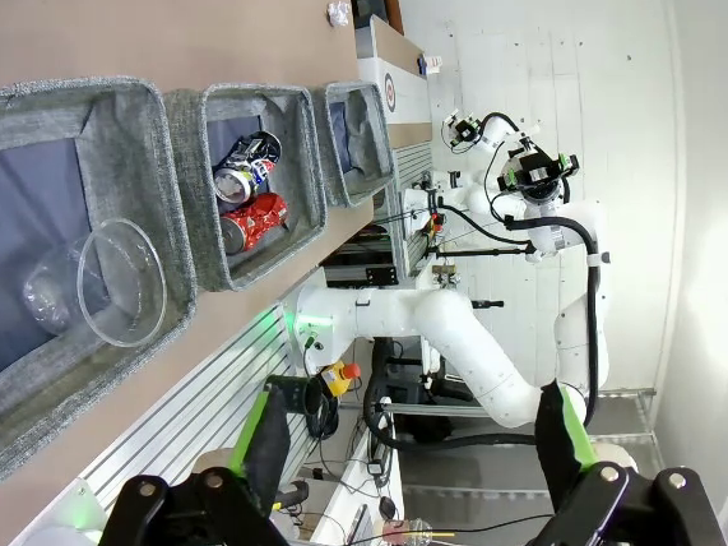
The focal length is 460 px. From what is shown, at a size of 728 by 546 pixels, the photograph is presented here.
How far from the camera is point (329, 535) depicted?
918 mm

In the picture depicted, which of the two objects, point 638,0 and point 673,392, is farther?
point 673,392

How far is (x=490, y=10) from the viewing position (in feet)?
10.855

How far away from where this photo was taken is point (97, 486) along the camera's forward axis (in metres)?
0.494

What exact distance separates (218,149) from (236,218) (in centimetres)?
9.9

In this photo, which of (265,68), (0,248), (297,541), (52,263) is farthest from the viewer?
(297,541)

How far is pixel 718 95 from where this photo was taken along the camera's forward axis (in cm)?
230.8

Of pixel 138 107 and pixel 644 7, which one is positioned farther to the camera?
pixel 644 7

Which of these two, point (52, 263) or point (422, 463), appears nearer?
point (52, 263)

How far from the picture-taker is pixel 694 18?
7.915 ft

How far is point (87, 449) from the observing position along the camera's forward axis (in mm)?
352

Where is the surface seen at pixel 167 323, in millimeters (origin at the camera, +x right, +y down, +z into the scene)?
(-179, 45, 394)

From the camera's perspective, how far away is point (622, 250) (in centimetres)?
353.4

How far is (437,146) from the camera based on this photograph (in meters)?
3.340

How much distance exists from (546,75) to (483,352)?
10.726 feet

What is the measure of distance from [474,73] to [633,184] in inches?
63.62

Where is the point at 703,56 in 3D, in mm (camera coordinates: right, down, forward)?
(2419, -1579, 2416)

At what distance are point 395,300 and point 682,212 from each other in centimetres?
334.8

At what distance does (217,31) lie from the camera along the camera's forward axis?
54.5 cm

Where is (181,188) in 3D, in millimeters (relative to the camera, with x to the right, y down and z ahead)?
(-184, -86, 438)

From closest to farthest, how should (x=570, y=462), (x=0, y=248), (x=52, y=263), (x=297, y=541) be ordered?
(x=570, y=462)
(x=0, y=248)
(x=52, y=263)
(x=297, y=541)

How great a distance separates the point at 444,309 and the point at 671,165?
3.386 meters

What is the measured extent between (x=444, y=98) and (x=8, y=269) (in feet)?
12.442
